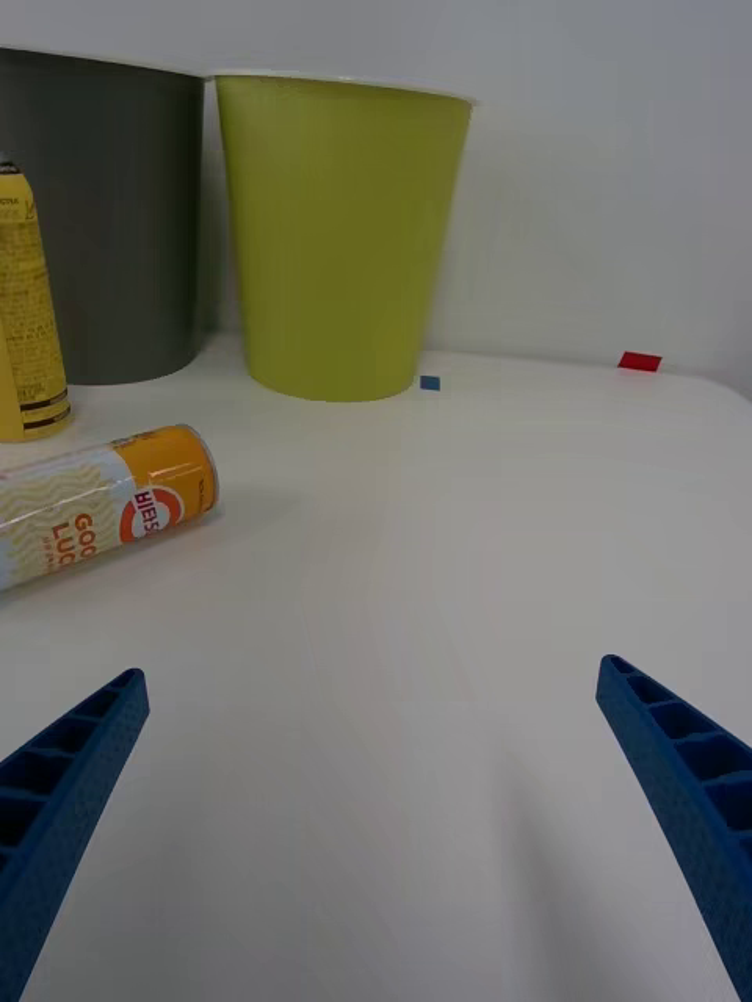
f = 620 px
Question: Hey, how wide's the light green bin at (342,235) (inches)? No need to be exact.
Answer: 7 inches

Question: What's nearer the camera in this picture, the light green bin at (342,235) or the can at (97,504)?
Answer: the can

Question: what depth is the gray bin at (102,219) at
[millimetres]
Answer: 439 millimetres

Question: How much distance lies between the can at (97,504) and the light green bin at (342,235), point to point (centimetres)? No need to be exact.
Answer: 27 centimetres

